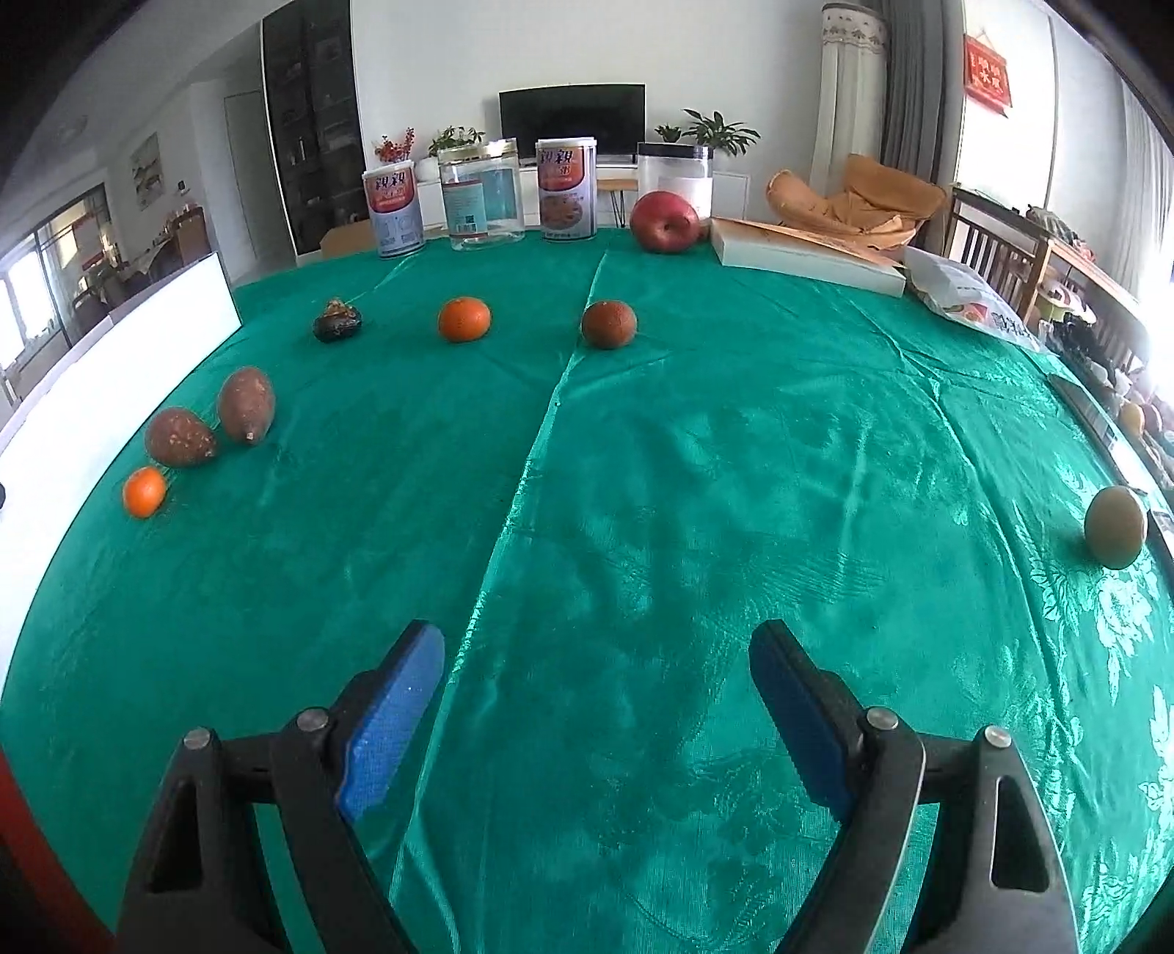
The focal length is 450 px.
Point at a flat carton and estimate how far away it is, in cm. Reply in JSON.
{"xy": [800, 254], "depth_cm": 35.2}
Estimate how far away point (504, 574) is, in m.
0.152
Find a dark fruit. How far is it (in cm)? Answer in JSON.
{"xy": [336, 322], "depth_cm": 27.9}
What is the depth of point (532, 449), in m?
0.195
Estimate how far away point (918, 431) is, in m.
0.204
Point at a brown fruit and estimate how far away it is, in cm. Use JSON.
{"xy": [607, 323], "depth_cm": 24.1}
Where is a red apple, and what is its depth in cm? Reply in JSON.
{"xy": [665, 221], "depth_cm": 36.2}
